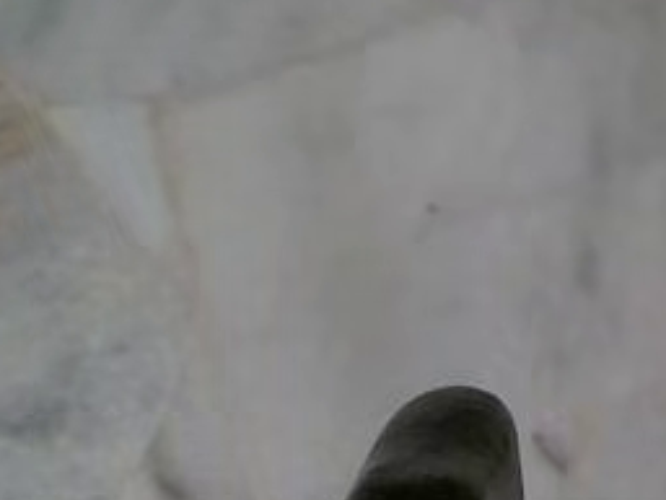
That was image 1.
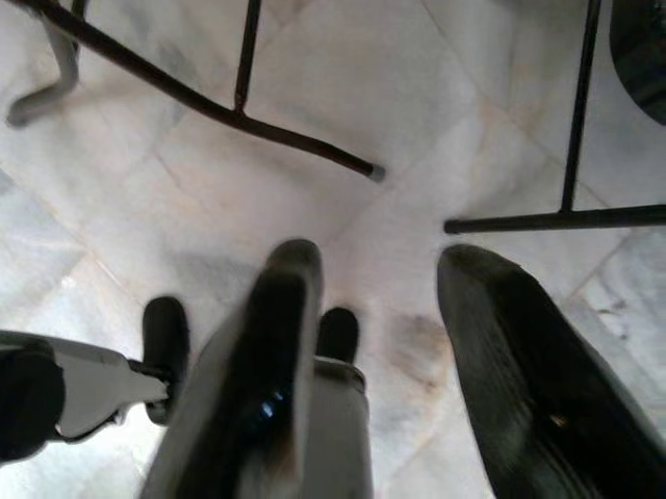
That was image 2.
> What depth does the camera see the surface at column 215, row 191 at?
around 681 millimetres
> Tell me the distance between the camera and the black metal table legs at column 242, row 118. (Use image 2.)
around 540 millimetres
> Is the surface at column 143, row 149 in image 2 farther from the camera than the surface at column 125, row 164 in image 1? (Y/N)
N
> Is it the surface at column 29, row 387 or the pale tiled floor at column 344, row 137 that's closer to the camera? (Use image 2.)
the surface at column 29, row 387
